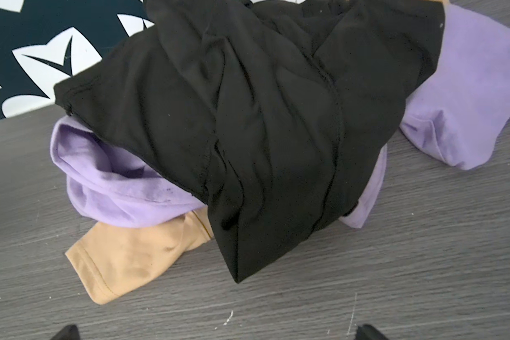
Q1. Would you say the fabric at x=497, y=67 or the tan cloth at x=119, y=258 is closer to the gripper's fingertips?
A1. tan cloth

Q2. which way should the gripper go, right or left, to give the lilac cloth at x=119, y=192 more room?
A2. right

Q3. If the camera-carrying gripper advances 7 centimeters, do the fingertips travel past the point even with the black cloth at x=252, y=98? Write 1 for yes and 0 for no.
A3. 0

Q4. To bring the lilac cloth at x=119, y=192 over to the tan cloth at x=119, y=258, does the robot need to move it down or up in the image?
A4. down

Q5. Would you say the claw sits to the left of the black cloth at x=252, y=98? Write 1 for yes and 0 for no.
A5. 1

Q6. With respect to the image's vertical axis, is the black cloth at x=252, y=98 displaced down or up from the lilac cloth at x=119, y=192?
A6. up

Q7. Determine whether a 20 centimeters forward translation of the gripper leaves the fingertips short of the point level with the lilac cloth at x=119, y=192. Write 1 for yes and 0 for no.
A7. 0

